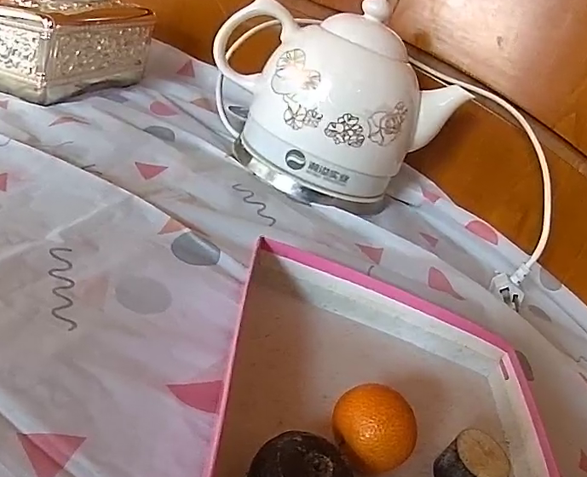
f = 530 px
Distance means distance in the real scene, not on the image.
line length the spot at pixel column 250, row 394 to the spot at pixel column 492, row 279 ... 0.309 m
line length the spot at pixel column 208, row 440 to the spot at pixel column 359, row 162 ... 0.303 m
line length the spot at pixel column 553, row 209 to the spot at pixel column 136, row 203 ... 0.428 m
